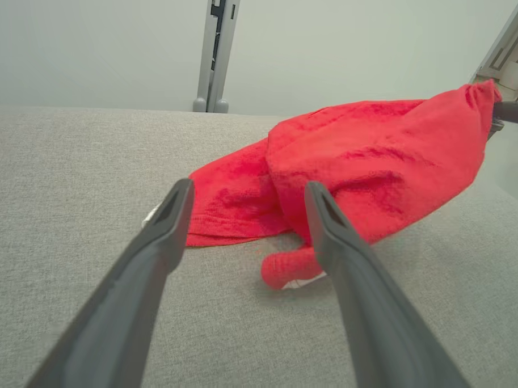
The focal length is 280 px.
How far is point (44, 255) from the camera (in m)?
0.21
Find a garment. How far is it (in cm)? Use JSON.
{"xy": [391, 153], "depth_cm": 22.3}
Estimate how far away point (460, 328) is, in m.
0.25
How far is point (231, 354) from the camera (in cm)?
19.1
